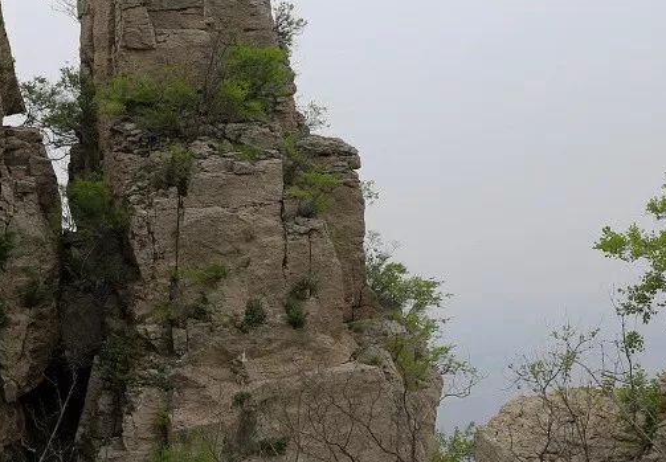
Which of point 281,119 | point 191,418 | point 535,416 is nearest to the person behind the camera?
point 535,416

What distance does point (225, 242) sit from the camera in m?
25.8

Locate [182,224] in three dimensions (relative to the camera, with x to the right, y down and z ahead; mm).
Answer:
(-3771, -169, 25849)

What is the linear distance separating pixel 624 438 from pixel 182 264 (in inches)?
503

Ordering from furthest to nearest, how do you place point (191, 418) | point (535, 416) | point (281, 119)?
point (281, 119) > point (191, 418) > point (535, 416)

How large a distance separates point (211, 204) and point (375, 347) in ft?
18.1

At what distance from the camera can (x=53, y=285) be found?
26370 mm

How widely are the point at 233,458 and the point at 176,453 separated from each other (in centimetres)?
133

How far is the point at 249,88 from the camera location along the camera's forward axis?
27.7 m

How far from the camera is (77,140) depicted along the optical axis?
29.9 metres

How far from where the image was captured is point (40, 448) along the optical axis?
27.3m

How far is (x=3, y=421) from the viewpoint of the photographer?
82.0 ft

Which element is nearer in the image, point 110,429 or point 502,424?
point 502,424

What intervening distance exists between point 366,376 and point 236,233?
470cm

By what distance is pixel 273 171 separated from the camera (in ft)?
87.3

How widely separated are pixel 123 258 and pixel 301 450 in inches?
274

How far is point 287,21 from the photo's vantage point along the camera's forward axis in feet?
111

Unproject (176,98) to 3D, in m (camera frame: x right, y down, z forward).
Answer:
(-4.13, -3.49, 27.24)

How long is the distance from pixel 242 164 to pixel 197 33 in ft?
14.0

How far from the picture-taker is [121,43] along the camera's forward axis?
27695 mm

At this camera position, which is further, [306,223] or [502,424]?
[306,223]

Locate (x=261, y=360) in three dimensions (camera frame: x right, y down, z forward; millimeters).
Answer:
(-1751, 3131, 25362)
